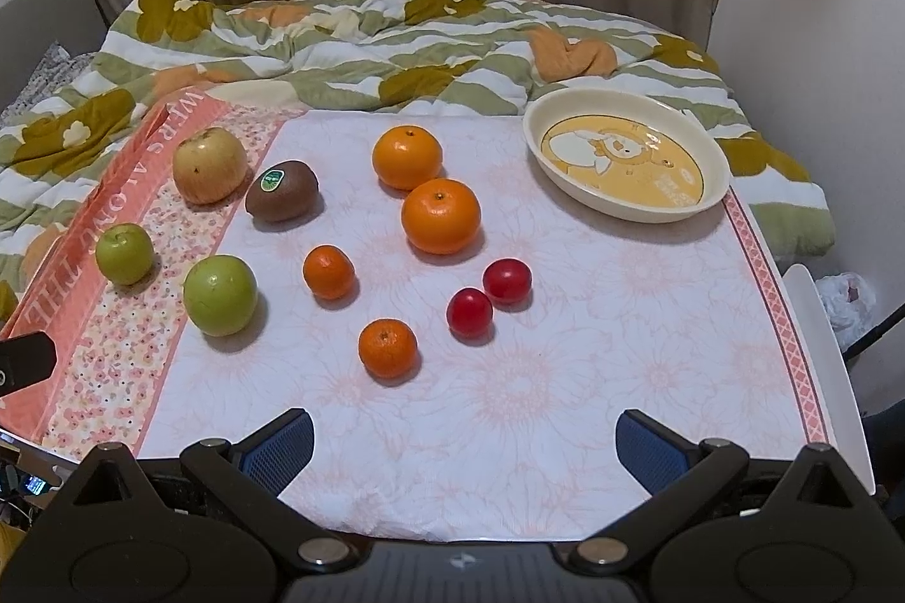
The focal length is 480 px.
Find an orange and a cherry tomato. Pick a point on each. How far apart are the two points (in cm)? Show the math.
Orange: pixel (406, 154), depth: about 37.7 cm
Cherry tomato: pixel (470, 310), depth: about 30.2 cm
Offset across the image: about 13.5 cm
Depth offset = 37.7 - 30.2 = 7.5 cm
Total distance = sqrt(offset across the image^2 + depth offset^2) = sqrt(13.5^2 + 7.5^2) = 15.4 cm
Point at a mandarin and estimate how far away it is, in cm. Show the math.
Pixel: (389, 347)
Opposite edges: (387, 318), (387, 379)
Apparent size = 379 - 318 = 61 px
True size: about 3.7 cm
Depth = focal length * true size / apparent size = 480 * 3.7 / 61 = 29.1 cm
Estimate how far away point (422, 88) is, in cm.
82.9
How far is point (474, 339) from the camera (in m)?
0.318
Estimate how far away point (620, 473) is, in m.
0.262
